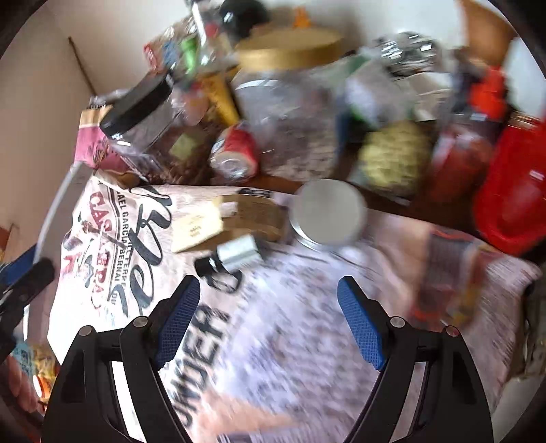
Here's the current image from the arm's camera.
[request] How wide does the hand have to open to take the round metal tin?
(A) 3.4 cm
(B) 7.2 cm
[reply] B
